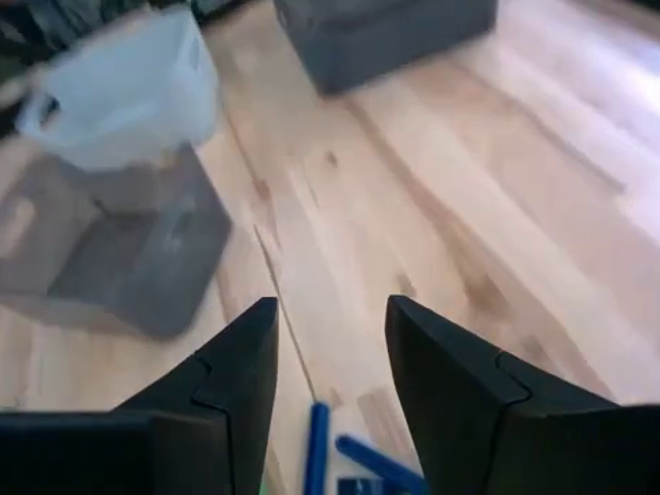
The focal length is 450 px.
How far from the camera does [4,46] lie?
54.2 centimetres

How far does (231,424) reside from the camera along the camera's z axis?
2.37 inches

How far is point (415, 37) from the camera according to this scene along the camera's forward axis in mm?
399

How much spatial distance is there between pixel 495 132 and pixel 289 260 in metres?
0.185

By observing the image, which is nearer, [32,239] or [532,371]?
[532,371]

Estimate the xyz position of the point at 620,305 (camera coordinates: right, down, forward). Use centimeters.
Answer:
(15.7, 3.2, 25.3)

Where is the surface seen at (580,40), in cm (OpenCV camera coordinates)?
(20.4, -16.9, 37.5)

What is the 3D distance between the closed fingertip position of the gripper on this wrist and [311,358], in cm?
18.8

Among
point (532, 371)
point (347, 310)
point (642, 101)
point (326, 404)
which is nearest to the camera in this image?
point (532, 371)

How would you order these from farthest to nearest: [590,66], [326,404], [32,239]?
[32,239] → [590,66] → [326,404]

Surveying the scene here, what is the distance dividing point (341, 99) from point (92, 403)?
1.102 feet

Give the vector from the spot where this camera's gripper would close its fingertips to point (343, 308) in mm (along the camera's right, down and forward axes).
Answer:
(6, 23, 193)

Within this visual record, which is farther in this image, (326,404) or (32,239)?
(32,239)

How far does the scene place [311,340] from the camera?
0.296 meters

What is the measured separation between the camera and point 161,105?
413 millimetres

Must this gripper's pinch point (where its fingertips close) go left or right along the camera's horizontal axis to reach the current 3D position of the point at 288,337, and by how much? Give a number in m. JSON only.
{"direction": "left", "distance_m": 0.032}

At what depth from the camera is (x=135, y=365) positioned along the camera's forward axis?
1.072ft

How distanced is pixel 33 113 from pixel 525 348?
51.2cm

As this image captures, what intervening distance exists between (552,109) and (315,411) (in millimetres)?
277

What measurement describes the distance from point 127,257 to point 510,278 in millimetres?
315

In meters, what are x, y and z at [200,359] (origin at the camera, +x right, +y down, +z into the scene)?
(-0.021, 0.018, 0.073)

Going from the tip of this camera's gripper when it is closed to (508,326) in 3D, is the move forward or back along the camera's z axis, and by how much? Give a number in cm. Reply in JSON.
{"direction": "forward", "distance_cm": 15.4}

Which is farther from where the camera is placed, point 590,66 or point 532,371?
point 590,66

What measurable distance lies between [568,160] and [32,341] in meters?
0.450

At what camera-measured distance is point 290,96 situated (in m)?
0.458

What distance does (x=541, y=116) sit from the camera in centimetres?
34.4

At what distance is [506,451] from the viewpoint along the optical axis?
6.4 cm
